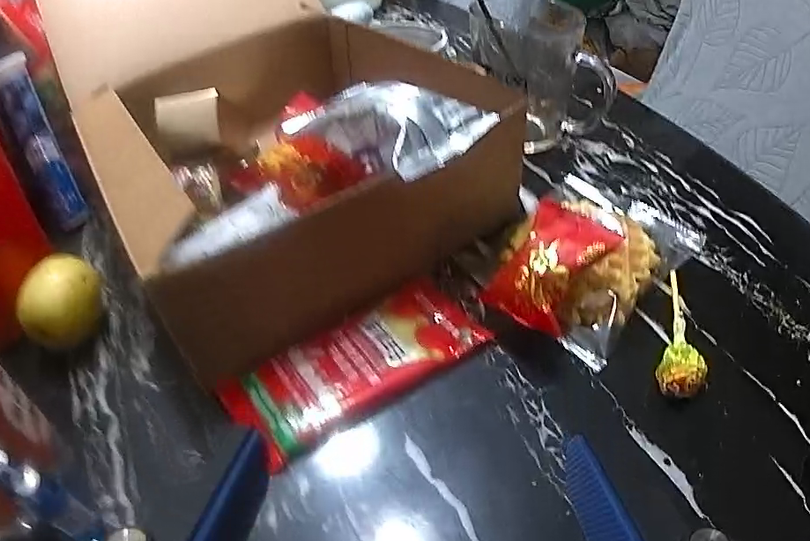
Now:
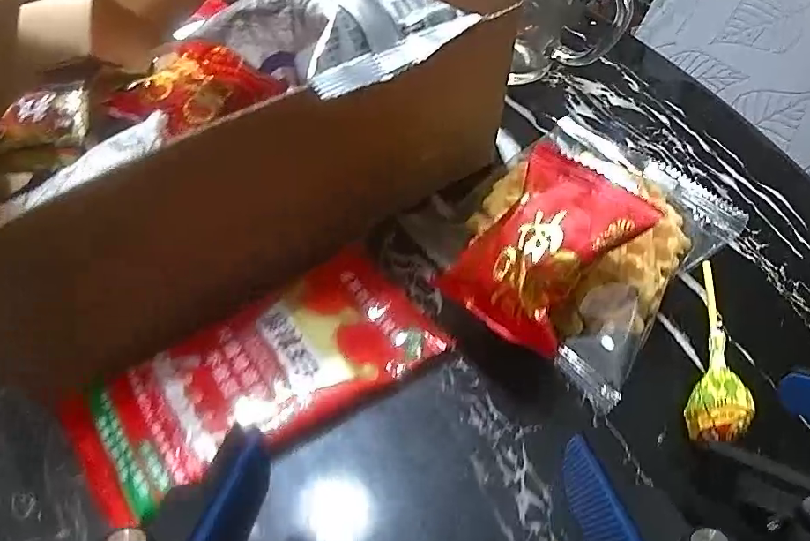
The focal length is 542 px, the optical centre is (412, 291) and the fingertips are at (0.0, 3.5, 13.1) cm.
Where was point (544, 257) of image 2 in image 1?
[546, 271]
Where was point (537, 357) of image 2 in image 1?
[547, 338]
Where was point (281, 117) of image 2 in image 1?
[378, 195]
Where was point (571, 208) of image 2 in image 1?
[563, 239]
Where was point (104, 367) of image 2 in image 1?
[251, 357]
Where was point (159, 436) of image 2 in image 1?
[298, 399]
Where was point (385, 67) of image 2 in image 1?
[440, 157]
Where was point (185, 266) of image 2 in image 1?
[314, 288]
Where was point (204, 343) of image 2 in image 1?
[324, 340]
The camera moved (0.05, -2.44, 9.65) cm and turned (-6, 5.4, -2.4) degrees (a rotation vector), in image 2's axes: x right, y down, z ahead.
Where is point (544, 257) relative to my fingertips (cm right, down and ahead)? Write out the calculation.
Match in image 1: (546, 271)
Lens distortion: small
With the camera's turn undone = (546, 271) rotated by (6, -5.4, 2.4) degrees = (496, 219)
Disparity in x = 496 - 544 = -48 px
Pixels from centre = 496 - 412 = 84 px
Depth = (focal length * move right - pixels from centre * move ahead) / disparity = (542 * 0.05 - 84 * 9.65) / (-48) = (27.1 - 810.6) / (-48) = -783.5 / (-48) = 16.3 cm
Right of the camera ~ 4.1 cm
Down from the camera ~ -1.1 cm
From the fingertips = (right, down, depth) - fingertips = (4.1, -1.1, 16.3) - (0.0, 3.5, 13.1) = (4.1, -4.6, 3.2) cm
Between the fingers? no
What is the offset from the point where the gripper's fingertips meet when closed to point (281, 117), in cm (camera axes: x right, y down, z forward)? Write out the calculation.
Match in image 1: (378, 195)
Lens distortion: too large to triangulate
Depth ~ 14.7 cm
Right of the camera ~ -3.8 cm
Down from the camera ~ -5.0 cm
From the fingertips = (right, down, depth) - fingertips = (-3.8, -5.0, 14.7) - (0.0, 3.5, 13.1) = (-3.8, -8.5, 1.6) cm
Between the fingers? no
